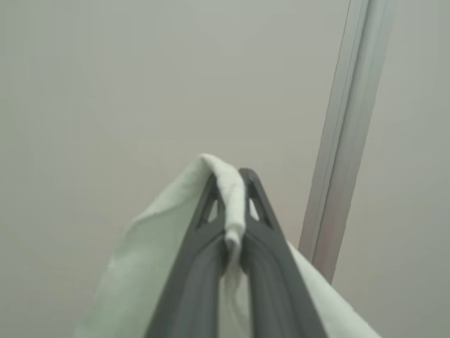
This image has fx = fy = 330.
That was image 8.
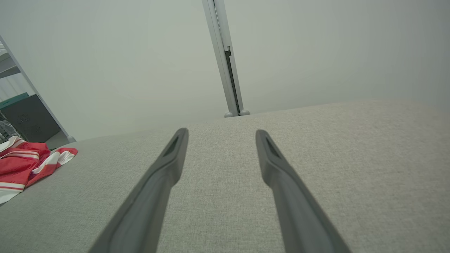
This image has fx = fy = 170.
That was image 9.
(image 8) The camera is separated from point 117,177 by fifteen inches.
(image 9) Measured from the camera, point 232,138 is thirteen inches away.
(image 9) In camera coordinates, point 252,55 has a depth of twenty-four inches.
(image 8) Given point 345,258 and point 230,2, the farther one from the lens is point 345,258.
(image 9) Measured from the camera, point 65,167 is fifteen inches away.
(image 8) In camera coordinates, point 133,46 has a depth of fifteen inches.
